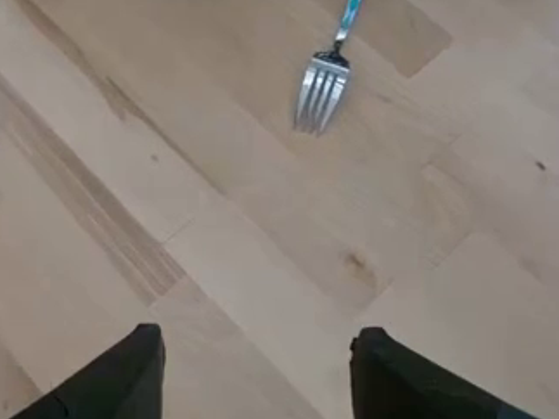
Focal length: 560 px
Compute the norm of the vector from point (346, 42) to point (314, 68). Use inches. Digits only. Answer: 1.6
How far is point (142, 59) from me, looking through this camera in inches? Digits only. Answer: 13.4
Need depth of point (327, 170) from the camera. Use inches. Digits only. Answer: 12.8
